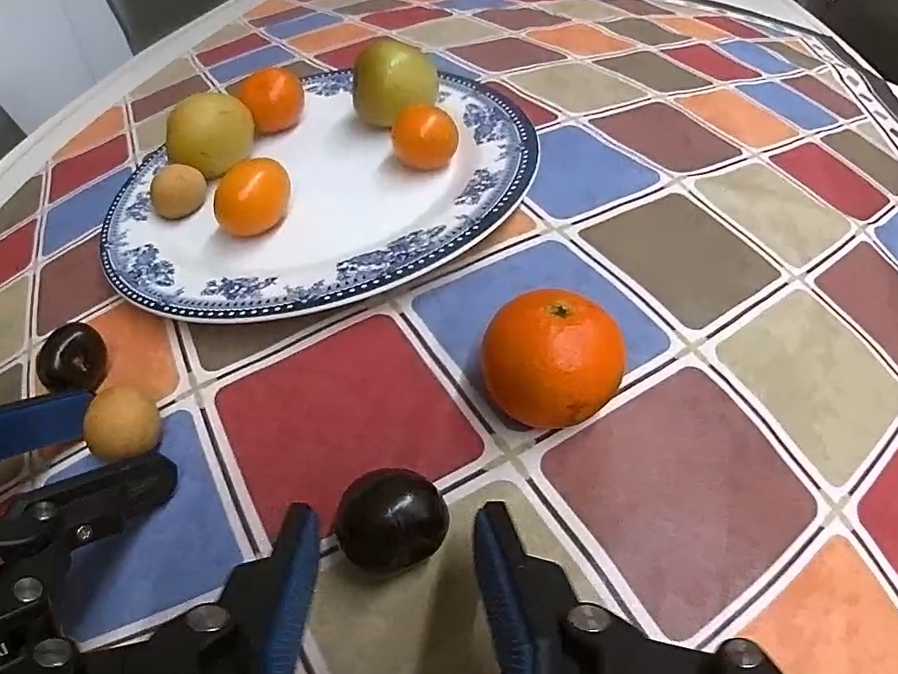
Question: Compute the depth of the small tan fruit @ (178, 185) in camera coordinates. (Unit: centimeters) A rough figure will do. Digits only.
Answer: 23

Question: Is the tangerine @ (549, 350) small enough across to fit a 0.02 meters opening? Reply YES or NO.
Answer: NO.

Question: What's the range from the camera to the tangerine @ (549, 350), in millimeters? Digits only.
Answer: 132

